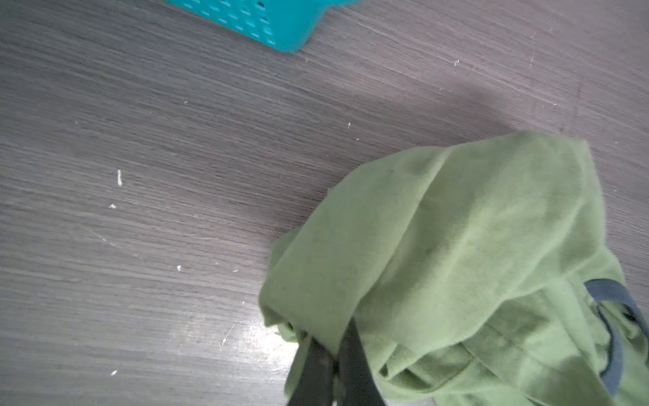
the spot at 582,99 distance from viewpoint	227mm
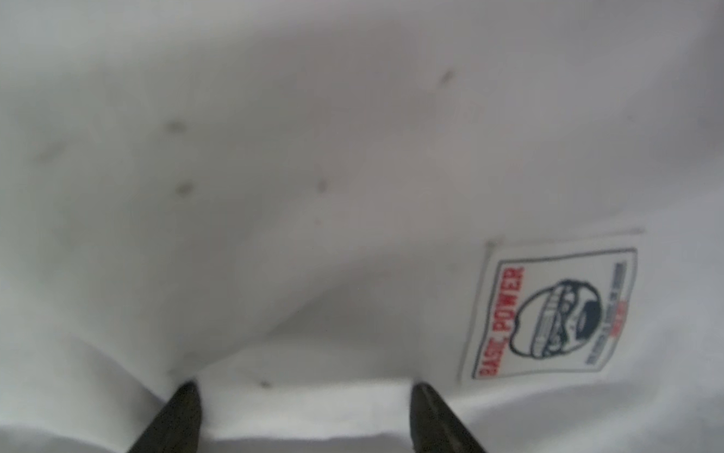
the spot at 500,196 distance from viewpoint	84mm
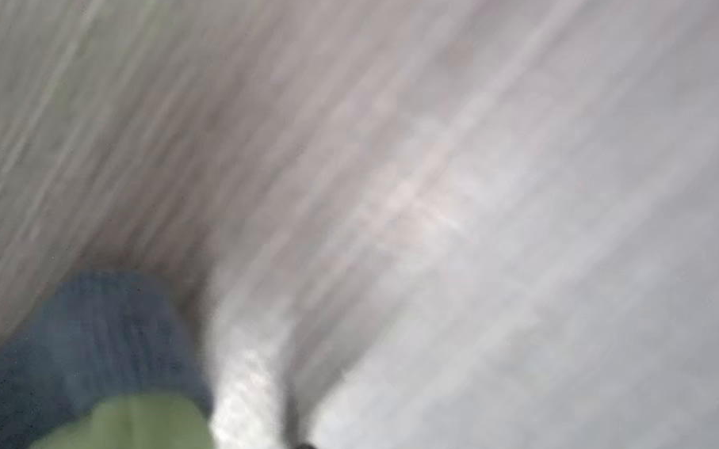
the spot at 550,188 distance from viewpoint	90mm
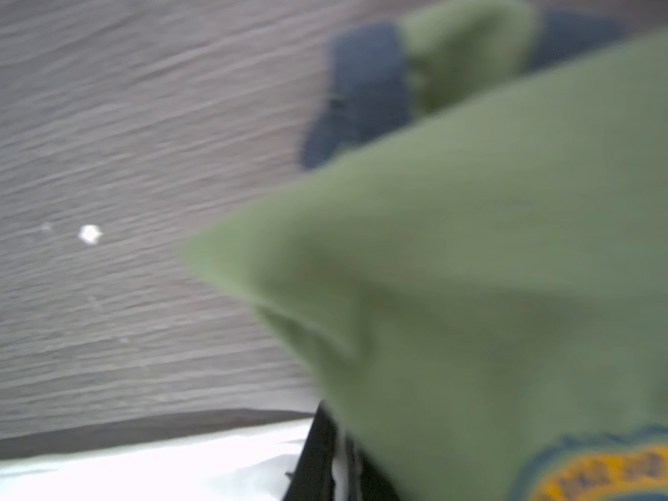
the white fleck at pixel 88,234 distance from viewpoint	112mm
